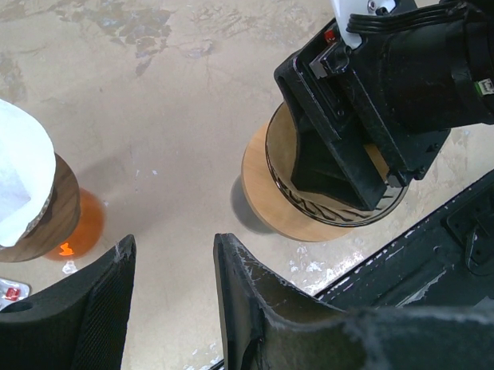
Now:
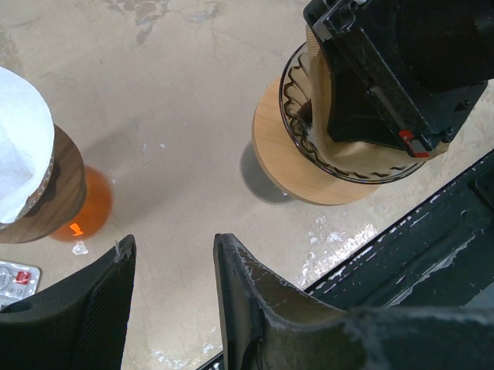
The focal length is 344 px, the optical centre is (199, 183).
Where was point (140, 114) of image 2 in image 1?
[135, 141]
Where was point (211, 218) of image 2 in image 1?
[197, 243]
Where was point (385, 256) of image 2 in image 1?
[362, 287]
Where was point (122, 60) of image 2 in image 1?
[121, 89]
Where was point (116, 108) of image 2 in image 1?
[112, 135]
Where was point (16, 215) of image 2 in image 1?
[17, 239]
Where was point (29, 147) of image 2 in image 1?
[30, 173]
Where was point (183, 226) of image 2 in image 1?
[171, 250]
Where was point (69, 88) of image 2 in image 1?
[69, 113]
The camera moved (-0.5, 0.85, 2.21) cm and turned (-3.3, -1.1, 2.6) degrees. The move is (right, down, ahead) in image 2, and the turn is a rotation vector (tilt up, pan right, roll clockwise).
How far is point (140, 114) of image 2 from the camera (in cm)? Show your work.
Match in image 1: (135, 141)
Lens distortion: small
Corrected for the turn = (135, 141) rotated by (3.3, 1.1, -2.6) degrees = (139, 124)
Shift in y = 124 - 114 = 10 px
Pixels from centre = 124 - 183 = -59 px
Depth = (focal length · move down - pixels from centre · move ahead) / shift = (344 · 0.85 - (-59) · 2.21) / 10 = (292.4 - (-130.39)) / 10 = 422.79 / 10 = 42.3 cm
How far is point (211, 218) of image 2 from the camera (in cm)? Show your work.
Match in image 1: (197, 243)
Lens distortion: small
Corrected for the turn = (197, 243) rotated by (3.3, 1.1, -2.6) degrees = (206, 223)
Shift in x = 206 - 211 = -5 px, too small to triangulate
Depth by eye ≈ 40.0 cm
